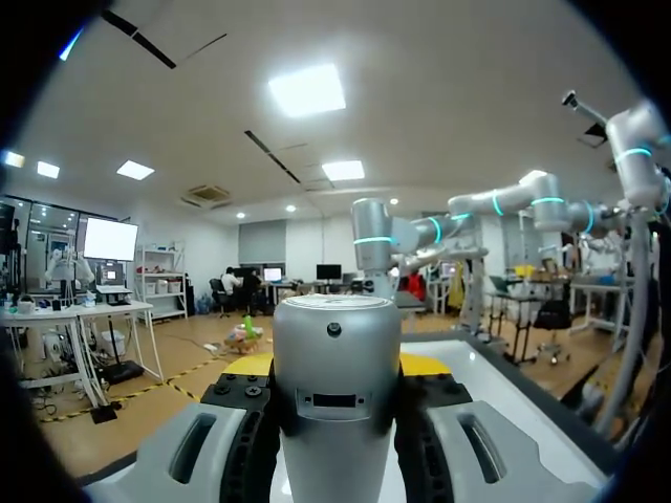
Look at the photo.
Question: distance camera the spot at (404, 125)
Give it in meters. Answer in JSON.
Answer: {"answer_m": 2.149}

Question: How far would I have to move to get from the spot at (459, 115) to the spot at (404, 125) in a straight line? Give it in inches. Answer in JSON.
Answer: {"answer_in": 26.5}

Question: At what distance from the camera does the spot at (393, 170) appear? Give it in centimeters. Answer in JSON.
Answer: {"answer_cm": 334.3}

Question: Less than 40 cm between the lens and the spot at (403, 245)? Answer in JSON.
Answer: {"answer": false}

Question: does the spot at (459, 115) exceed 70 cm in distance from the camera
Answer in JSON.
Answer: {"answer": true}

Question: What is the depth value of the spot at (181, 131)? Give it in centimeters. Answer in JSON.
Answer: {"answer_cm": 174.1}

